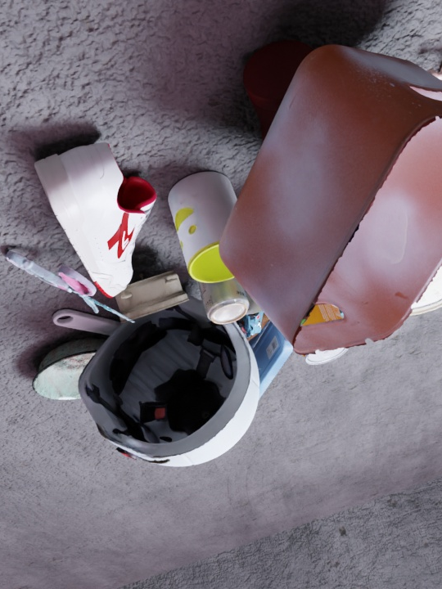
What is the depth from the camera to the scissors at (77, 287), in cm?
89.9
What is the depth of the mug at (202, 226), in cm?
88.6
